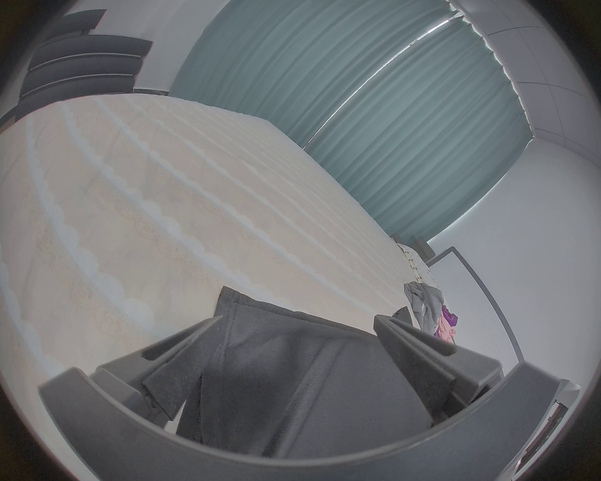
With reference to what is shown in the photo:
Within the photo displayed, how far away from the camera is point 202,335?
6.5cm

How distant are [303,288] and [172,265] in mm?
156

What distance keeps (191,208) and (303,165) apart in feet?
2.109

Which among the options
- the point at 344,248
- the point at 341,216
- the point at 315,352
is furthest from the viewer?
the point at 341,216

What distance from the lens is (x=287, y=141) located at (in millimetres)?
904

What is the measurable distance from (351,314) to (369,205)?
1.510 metres

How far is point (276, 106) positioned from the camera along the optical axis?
1.179 m

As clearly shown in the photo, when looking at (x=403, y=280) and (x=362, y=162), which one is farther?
(x=362, y=162)

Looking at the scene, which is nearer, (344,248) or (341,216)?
(344,248)

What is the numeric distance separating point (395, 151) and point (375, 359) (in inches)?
63.36

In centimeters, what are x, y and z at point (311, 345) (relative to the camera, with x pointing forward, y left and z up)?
(15.6, -1.3, -11.2)

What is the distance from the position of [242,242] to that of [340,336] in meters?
0.175

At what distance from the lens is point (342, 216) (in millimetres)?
576

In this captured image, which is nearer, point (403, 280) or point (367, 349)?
point (367, 349)

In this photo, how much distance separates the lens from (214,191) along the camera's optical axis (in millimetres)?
211

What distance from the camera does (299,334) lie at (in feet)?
0.502

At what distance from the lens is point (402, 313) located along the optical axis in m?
0.390

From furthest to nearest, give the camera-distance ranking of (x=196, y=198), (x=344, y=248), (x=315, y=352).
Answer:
(x=344, y=248) > (x=196, y=198) > (x=315, y=352)

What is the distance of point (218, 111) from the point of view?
0.465 metres

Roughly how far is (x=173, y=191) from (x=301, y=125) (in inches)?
57.14

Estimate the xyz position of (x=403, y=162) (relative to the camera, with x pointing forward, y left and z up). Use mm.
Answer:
(1264, -960, 728)

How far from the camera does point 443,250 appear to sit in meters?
1.449

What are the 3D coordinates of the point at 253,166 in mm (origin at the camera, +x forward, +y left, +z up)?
(344, 105, 169)
